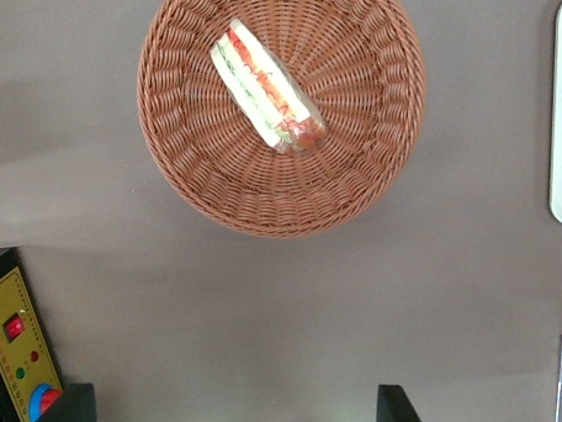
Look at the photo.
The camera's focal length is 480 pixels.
[request] Farther one, point x=307, y=367 or point x=408, y=128?
[reply] point x=307, y=367
[request] What's the spatial distance between point x=295, y=314 and point x=468, y=263, in cm? Just the number.
[reply] 23.2
[request] In this photo, does point x=154, y=293 lie less than 28 centimeters from the point the shot was taken from? (yes/no)
[reply] no
[request] How far away does point x=468, y=263 sit from the point where this was shot, in cm? Just the number.
[reply] 60.2
